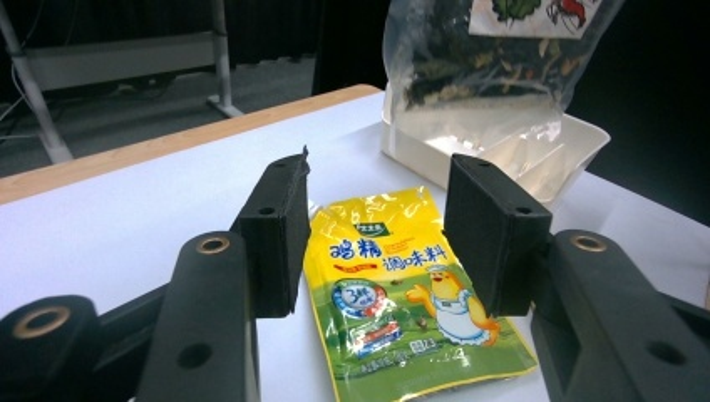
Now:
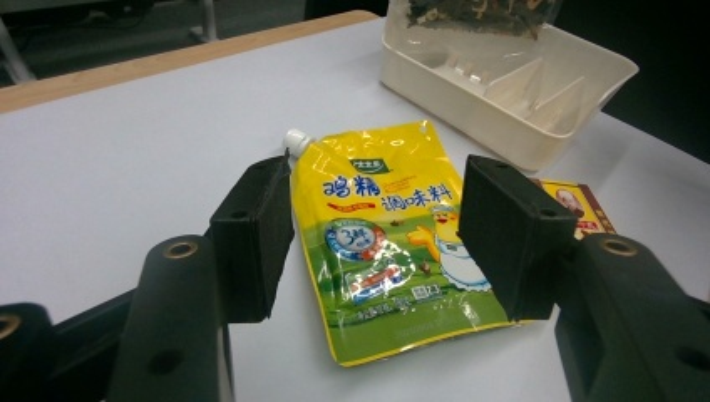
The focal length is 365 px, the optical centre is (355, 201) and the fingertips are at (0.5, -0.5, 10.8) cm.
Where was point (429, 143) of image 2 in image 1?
[426, 207]
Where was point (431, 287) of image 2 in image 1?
[427, 341]
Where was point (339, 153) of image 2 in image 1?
[344, 218]
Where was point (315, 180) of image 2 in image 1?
[322, 243]
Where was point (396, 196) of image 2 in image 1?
[395, 257]
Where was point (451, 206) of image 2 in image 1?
[446, 265]
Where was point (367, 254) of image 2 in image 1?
[370, 311]
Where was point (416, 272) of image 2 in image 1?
[413, 327]
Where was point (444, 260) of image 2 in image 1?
[440, 316]
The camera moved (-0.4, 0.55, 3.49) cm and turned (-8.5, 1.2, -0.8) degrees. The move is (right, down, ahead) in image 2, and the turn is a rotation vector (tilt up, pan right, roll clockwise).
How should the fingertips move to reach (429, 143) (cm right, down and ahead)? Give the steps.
Match in image 1: (426, 207)
Lens distortion: small
Corrected for the turn = (426, 207) rotated by (8.5, -1.2, 0.8) degrees = (419, 154)
Parallax in y = 154 - 143 = 11 px
Pixels from centre = 154 - 201 = -47 px
Depth = (focal length * move down - pixels from centre * move ahead) / parallax = (365 * 0.55 - (-47) * 3.49) / 11 = (200.75 - (-164.03)) / 11 = 364.78 / 11 = 33.2 cm
Right of the camera = (x - centre x) * depth / focal length = (429 - 355) * 33.2 / 365 = 6.7 cm
Down from the camera = (y - centre y) * depth / focal length = (143 - 201) * 33.2 / 365 = -5.3 cm
From the fingertips = (right, down, depth) - fingertips = (6.7, -5.3, 33.2) - (0.5, -0.5, 10.8) = (6.2, -4.8, 22.4) cm
If I closed now, would that point be between the fingertips? no
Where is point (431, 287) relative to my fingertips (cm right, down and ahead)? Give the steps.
Match in image 1: (427, 341)
Lens distortion: small
Corrected for the turn = (427, 341) rotated by (8.5, -1.2, 0.8) degrees = (415, 282)
Parallax in x = 415 - 431 = -16 px
Pixels from centre = 415 - 355 = 60 px
Depth = (focal length * move right - pixels from centre * move ahead) / parallax = (365 * (-0.4) - 60 * 3.49) / (-16) = (-146 - 209.4) / (-16) = -355.4 / (-16) = 22.2 cm
Right of the camera = (x - centre x) * depth / focal length = (431 - 355) * 22.2 / 365 = 4.6 cm
Down from the camera = (y - centre y) * depth / focal length = (287 - 201) * 22.2 / 365 = 5.2 cm
From the fingertips = (right, down, depth) - fingertips = (4.6, 5.2, 22.2) - (0.5, -0.5, 10.8) = (4.1, 5.7, 11.4) cm
If I closed now, would that point be between the fingertips? no
